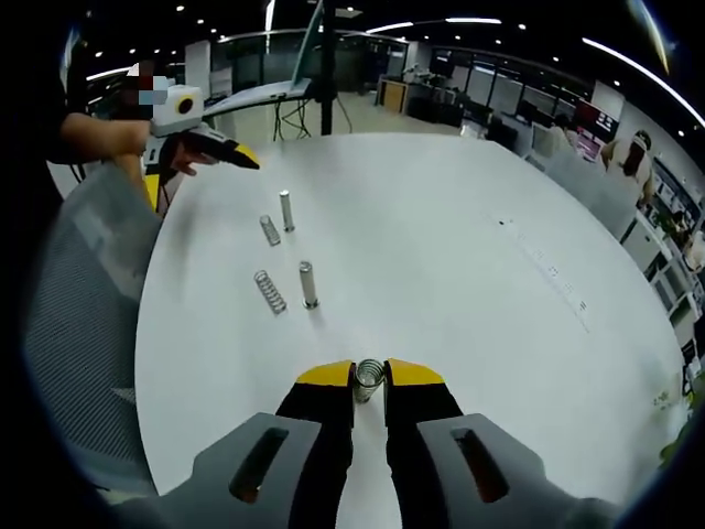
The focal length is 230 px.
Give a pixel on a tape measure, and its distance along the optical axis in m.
I'd need a view that shows the tape measure, and this one doesn't.

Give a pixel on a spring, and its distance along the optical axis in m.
[368, 377], 0.113 m

